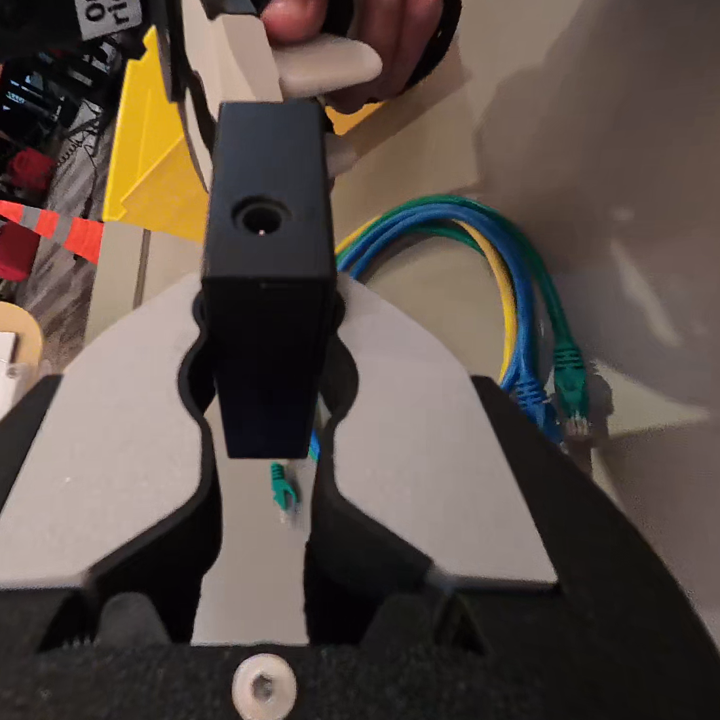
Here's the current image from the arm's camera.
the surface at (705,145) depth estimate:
238 mm.
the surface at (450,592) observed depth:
66 mm.
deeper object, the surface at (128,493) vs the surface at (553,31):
The surface at (553,31).
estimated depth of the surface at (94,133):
3481 mm.
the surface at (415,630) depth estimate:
61 mm.
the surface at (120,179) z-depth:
470 mm.
